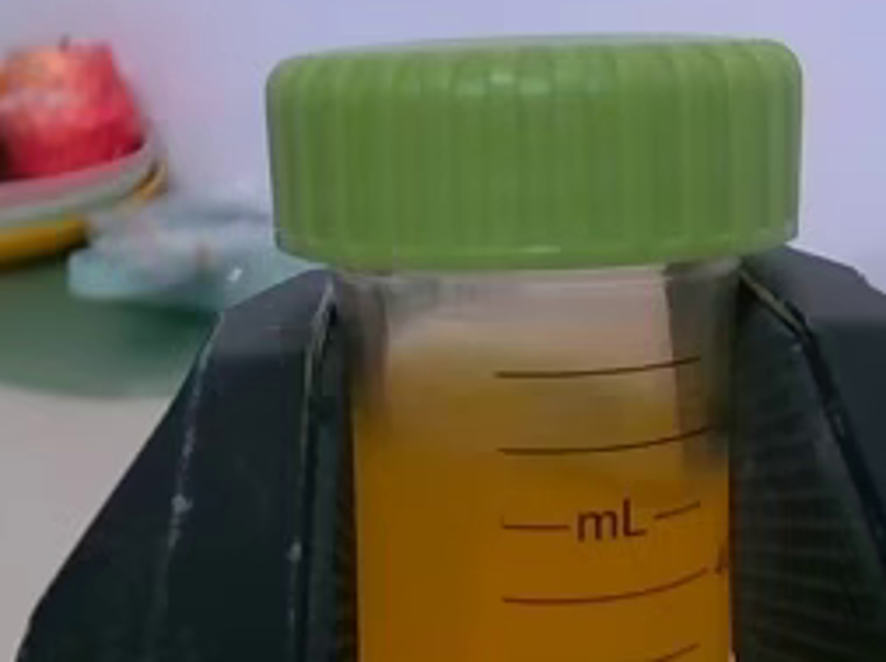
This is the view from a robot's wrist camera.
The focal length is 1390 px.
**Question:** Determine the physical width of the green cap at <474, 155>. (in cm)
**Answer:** 1.3 centimetres wide.

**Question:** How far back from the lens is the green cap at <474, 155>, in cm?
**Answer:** Roughly 8.0 centimetres from the viewpoint.

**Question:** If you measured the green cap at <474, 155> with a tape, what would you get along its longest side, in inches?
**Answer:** Around 1.3 inches, longest side.

